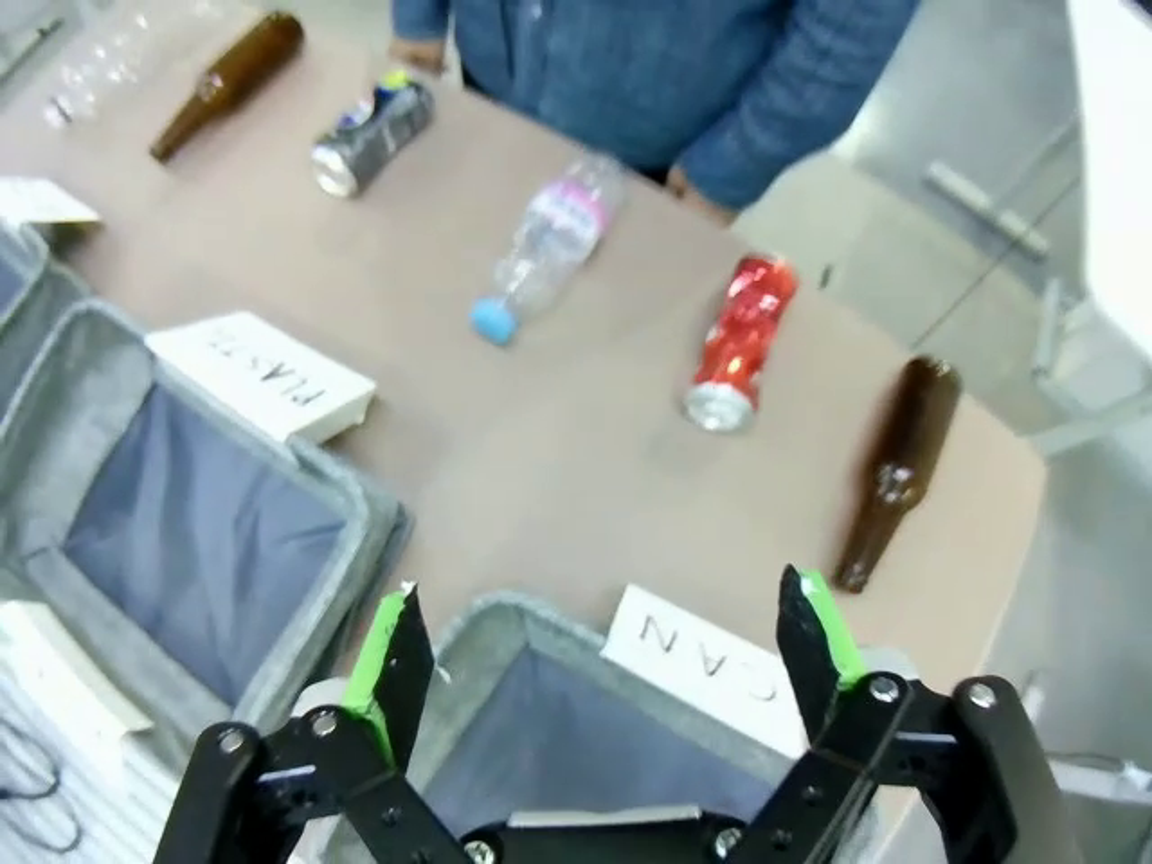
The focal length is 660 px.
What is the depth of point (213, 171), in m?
0.498
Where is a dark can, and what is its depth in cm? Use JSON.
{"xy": [371, 135], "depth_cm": 47.2}
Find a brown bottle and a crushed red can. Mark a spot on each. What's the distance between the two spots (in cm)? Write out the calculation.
Brown bottle: pixel (891, 467), depth ≈ 43.6 cm
Crushed red can: pixel (731, 344), depth ≈ 44.7 cm
Offset across the image ≈ 14.7 cm
Depth offset = 44.7 − 43.6 = 1.1 cm
Distance = √(offset across the image² + depth offset²) = √(14.7² + 1.1²) = 14.7 cm
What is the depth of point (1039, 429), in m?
1.549
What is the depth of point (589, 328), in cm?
48.8
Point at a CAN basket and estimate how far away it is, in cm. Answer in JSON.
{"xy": [497, 612], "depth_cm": 35.7}
